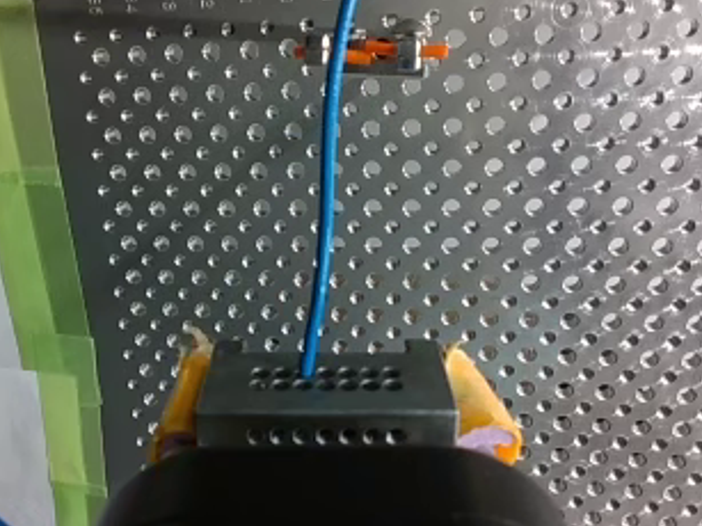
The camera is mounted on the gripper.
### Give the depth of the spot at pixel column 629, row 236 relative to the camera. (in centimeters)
34.5

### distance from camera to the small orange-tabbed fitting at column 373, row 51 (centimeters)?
18.2

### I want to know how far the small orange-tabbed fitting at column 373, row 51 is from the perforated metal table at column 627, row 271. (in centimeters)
22.1

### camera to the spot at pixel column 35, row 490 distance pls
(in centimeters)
45.3

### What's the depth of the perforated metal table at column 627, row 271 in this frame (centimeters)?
35.0

